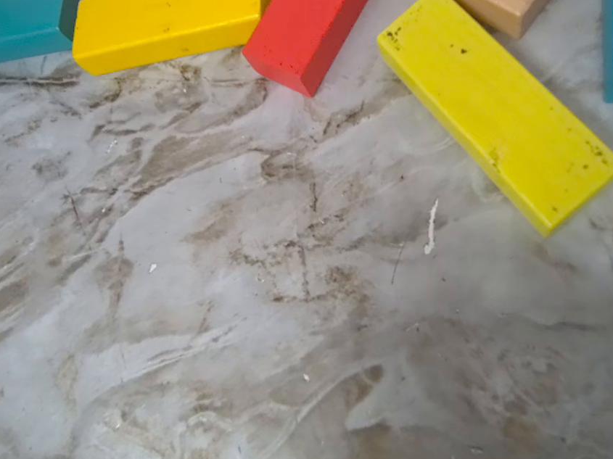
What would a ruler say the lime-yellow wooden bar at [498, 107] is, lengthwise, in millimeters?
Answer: 88
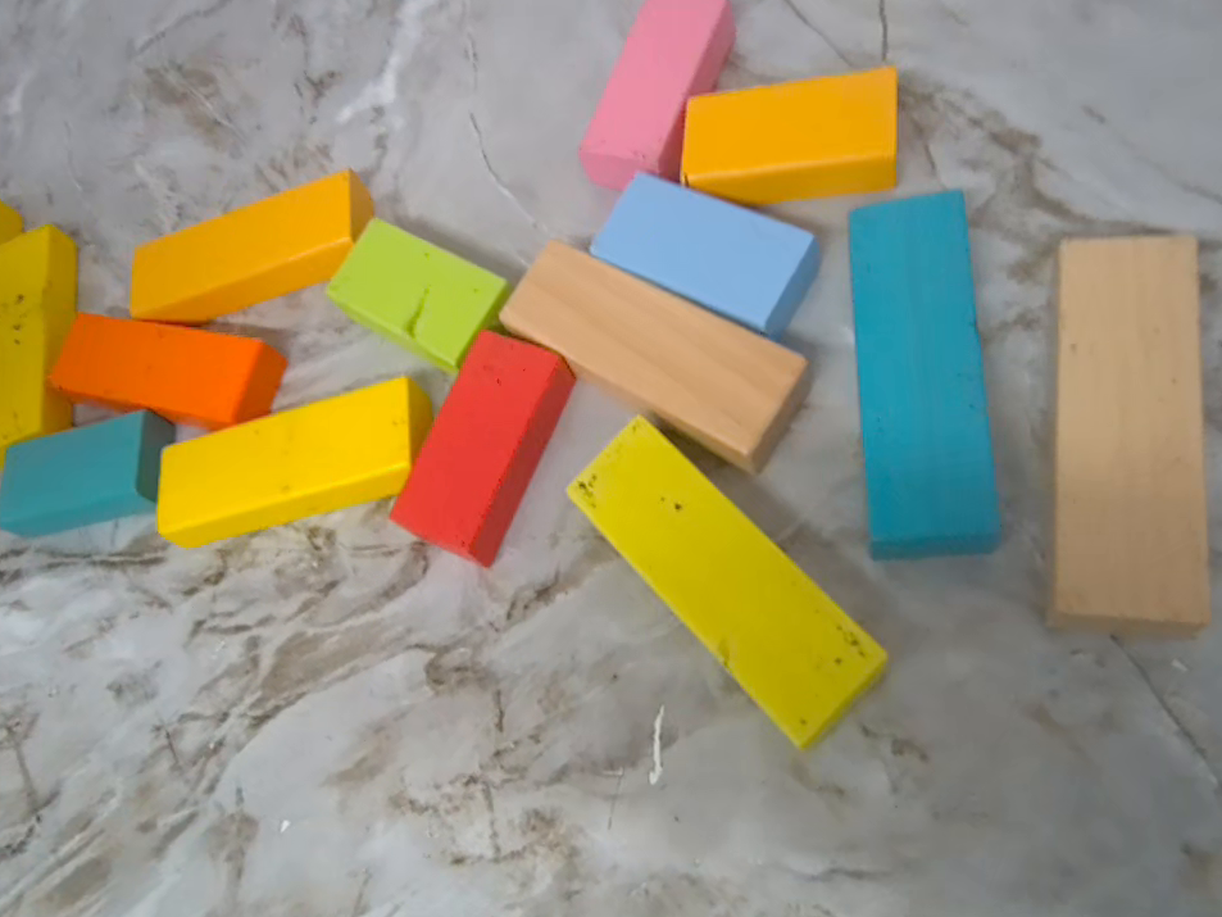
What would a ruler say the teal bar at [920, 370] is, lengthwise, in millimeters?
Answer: 90
